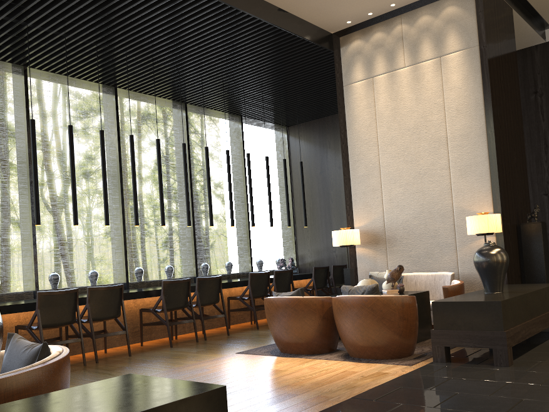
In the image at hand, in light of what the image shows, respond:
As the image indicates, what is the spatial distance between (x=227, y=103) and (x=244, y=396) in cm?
727

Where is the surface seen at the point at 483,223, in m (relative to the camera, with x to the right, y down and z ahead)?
(2.35, 0.20, 6.29)

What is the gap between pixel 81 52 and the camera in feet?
24.7

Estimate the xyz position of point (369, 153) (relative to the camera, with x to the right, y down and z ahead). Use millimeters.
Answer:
(1305, -726, 7752)

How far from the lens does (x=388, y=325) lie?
4855 millimetres

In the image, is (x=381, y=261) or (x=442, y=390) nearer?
(x=442, y=390)

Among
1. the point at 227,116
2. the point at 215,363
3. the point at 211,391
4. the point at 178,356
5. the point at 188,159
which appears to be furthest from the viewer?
the point at 227,116

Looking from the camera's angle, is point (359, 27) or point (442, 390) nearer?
point (442, 390)

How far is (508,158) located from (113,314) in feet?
16.9

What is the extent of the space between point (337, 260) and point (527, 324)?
684cm

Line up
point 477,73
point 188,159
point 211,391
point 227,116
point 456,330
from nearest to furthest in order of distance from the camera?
1. point 211,391
2. point 456,330
3. point 477,73
4. point 188,159
5. point 227,116

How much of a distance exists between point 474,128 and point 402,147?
0.95 metres

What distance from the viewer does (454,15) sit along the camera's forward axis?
23.2 ft

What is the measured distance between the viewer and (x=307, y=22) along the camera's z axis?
770cm

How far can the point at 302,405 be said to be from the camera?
358cm

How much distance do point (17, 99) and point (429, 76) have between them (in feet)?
18.3

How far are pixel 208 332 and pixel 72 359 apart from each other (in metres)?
2.15

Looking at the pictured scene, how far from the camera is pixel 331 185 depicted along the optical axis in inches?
461

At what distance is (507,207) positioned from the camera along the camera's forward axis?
679 centimetres

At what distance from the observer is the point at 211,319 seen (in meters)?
8.38

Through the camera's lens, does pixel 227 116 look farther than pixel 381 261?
Yes

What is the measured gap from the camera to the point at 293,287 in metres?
8.77

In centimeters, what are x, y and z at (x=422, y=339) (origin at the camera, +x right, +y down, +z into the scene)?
(156, 141, 583)
